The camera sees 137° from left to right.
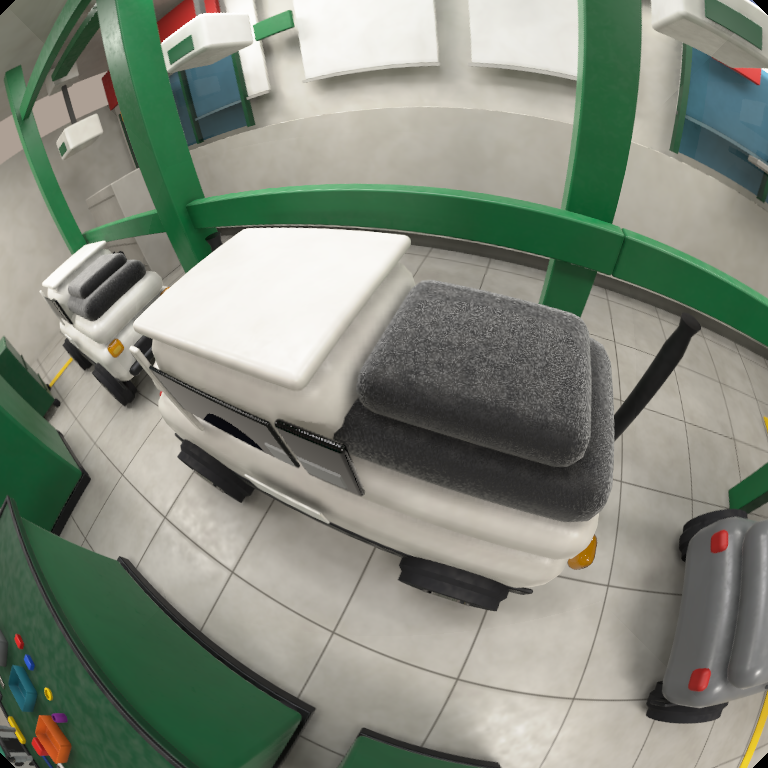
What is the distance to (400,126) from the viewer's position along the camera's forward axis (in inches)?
80.74

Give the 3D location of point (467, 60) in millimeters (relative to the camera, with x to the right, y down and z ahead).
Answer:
(650, -2519, 1524)

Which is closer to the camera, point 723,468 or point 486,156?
point 723,468

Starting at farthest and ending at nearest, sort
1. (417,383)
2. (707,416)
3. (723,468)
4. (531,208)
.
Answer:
(707,416) → (723,468) → (531,208) → (417,383)

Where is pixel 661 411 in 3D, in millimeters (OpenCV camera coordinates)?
(1929, 191, 1640)

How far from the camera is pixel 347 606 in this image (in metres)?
1.22

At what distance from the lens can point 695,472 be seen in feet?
4.34

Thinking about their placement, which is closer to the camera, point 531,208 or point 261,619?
point 531,208

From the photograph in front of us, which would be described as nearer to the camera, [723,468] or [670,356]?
[670,356]

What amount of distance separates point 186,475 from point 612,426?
7.019 feet

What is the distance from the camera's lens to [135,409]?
2.07 meters

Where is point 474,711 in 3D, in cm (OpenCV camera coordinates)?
(39.3, 142.1, 82.9)

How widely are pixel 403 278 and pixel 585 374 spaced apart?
0.59m

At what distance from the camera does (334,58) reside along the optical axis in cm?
170.9

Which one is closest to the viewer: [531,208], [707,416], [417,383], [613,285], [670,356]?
[417,383]

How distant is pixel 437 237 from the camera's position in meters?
2.95

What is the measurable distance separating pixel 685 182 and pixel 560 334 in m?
2.38

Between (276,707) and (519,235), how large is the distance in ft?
6.53

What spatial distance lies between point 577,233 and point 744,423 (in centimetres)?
258.7

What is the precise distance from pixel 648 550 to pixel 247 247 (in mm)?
2364

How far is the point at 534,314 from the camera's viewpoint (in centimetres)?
77.5

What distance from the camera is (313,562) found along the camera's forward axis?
1.36 m

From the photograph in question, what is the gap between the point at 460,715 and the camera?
82.5 centimetres
